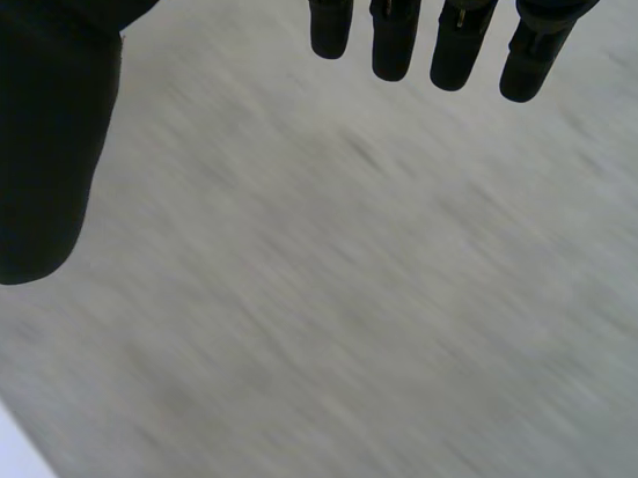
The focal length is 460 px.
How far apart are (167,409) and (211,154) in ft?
1.115

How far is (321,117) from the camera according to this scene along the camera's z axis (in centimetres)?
65.2

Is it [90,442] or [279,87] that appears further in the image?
[279,87]

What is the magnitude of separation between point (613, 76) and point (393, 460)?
2.105ft

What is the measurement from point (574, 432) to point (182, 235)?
573mm

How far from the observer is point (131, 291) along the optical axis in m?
0.589

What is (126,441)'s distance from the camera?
0.553 m

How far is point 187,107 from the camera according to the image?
64.3 centimetres

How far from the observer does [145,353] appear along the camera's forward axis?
22.63 inches

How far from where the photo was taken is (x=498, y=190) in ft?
2.126

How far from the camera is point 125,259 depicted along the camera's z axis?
1.955 feet

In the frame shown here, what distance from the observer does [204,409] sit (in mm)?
567

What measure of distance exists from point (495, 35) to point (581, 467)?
61.6 cm

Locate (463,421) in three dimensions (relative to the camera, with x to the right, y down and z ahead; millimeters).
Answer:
(185, 234, 584)

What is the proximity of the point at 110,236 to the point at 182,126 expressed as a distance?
0.181 meters

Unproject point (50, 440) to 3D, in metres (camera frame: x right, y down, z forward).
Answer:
(-0.330, 0.248, 0.548)

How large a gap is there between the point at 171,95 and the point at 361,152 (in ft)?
0.926

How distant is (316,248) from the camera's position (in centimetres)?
61.5

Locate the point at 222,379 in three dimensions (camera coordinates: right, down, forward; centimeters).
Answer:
(-12.2, 17.8, 57.5)
